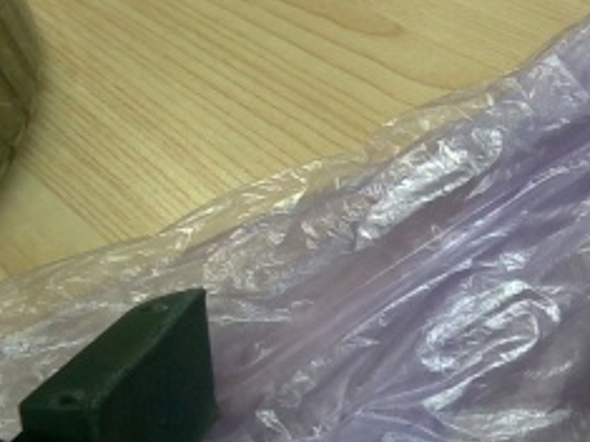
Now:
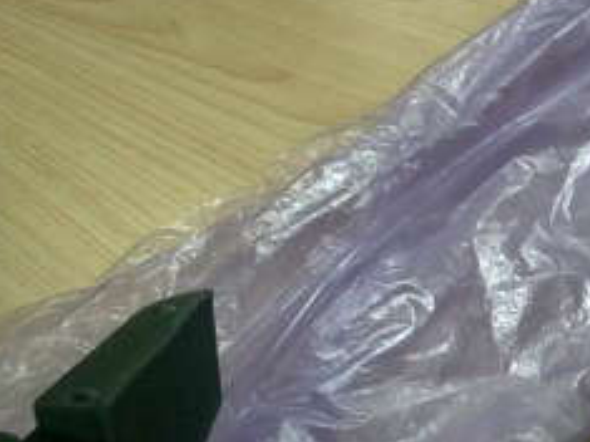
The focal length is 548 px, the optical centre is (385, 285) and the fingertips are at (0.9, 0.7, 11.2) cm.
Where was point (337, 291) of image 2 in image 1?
[446, 289]
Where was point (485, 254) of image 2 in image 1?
out of view
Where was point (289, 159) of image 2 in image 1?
[398, 127]
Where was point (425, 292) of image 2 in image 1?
[549, 300]
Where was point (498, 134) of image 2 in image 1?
out of view
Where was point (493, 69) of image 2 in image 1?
out of view
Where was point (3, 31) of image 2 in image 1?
out of view
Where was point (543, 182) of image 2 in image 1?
out of view
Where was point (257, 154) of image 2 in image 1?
[373, 117]
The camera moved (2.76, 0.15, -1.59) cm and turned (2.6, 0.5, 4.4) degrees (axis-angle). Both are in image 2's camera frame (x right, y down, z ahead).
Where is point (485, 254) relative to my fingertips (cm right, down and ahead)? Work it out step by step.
Match in image 1: out of view, so can't triangulate
Estimated depth ≈ 13.2 cm
Right of the camera = (x - centre x) · depth / focal length = (485 - 385) · 13.2 / 548 = 2.4 cm
Down from the camera = (y - centre y) · depth / focal length = (254 - 285) · 13.2 / 548 = -0.7 cm
Offset = (right, down, depth) - fingertips = (2.4, -0.7, 13.2) - (0.9, 0.7, 11.2) = (1.5, -1.4, 2.0) cm
Would the fingertips close on that exact spot? no
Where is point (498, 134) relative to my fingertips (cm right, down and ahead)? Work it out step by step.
Match in image 1: out of view, so can't triangulate
Estimated depth ≈ 15.3 cm
Right of the camera = (x - centre x) · depth / focal length = (498 - 385) · 15.3 / 548 = 3.2 cm
Down from the camera = (y - centre y) · depth / focal length = (134 - 285) · 15.3 / 548 = -4.2 cm
Offset = (right, down, depth) - fingertips = (3.2, -4.2, 15.3) - (0.9, 0.7, 11.2) = (2.3, -4.9, 4.1) cm
Would the fingertips close on that exact spot? no
